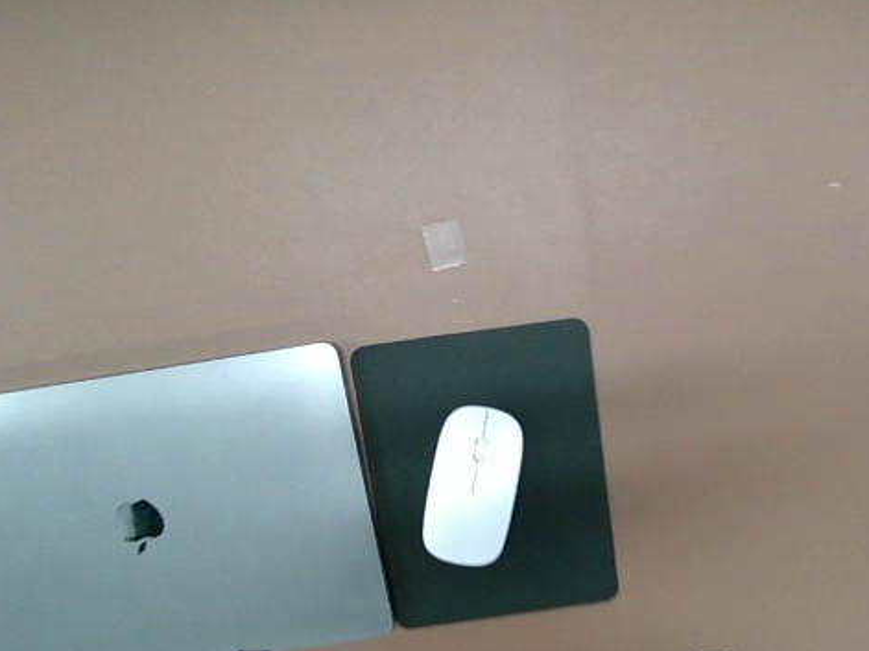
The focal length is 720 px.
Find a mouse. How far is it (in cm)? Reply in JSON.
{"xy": [475, 485], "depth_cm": 48.0}
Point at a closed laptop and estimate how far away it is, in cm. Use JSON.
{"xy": [47, 559], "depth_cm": 48.6}
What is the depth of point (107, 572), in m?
0.490
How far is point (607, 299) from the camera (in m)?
0.485
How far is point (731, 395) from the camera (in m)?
0.501
